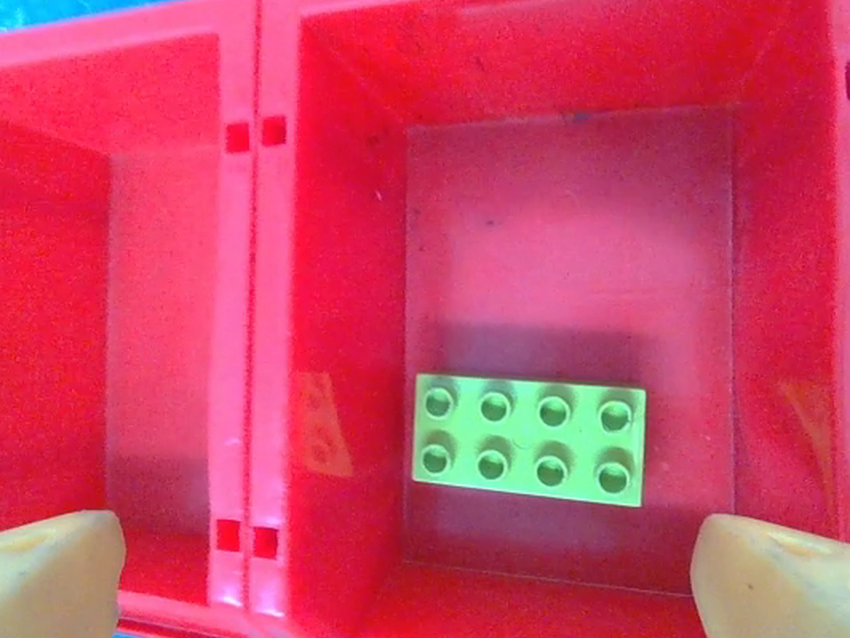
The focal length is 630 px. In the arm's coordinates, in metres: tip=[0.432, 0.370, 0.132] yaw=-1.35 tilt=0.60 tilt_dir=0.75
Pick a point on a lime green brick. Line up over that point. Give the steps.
Lime green brick: at (539, 438)
Spot straight below the gripper: (511, 451)
Gap right in the picture ≈ 0.008 m
Gap up in the picture ≈ 0.003 m
Picture right, in the arm's axes = (cos(yaw), sin(yaw)) = (cos(-1.35), sin(-1.35)) = (0.219, -0.976)
Picture up, in the arm's axes = (-sin(yaw), cos(yaw)) = (0.976, 0.219)
Move = gap right · picture right + gap up · picture up = 0.008 · (0.219, -0.976) + 0.003 · (0.976, 0.219) = (0.005, -0.007) m
Target = tip + move = (0.432, 0.370) + (0.005, -0.007) = (0.437, 0.363) m
Distance to move = √(0.005² + (-0.007)²) = 0.009 m
Already lined up (within 0.02 m)? 0.009 < 0.02, so yes
